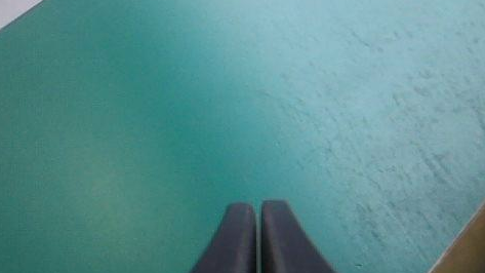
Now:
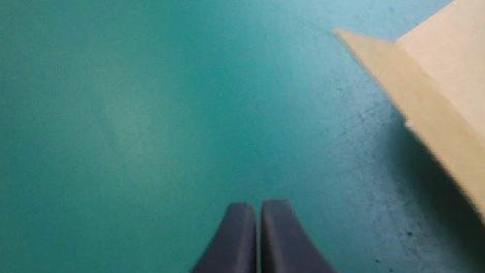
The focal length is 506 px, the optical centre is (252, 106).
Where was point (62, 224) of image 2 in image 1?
out of view
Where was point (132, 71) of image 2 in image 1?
[86, 155]
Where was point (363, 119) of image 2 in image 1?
[298, 167]
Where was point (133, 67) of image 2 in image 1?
[87, 151]
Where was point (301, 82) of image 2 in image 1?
[240, 142]
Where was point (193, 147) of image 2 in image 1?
[151, 217]
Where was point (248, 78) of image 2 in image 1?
[193, 145]
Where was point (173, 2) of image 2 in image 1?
[116, 86]
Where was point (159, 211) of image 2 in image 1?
out of view
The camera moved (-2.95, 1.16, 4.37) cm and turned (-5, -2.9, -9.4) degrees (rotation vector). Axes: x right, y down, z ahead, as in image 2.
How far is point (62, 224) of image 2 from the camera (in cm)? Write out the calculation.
Match in image 1: out of view, so can't triangulate
Depth by eye ≈ 43.7 cm
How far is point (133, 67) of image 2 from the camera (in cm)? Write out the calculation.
Match in image 1: (87, 151)
Lens distortion: small
Corrected for the turn = (87, 151) rotated by (5, 2.9, 9.4) degrees = (114, 82)
Disparity in x = 114 − 133 = -19 px
Pixels from centre = 114 − 252 = -138 px
Depth = (focal length × move right − pixels from centre × move ahead) ÷ disparity = (506 × (-2.95) − (-138) × 4.37) ÷ (-19) = (-1492.7 − (-603.06)) ÷ (-19) = -889.64 ÷ (-19) = 46.8 cm
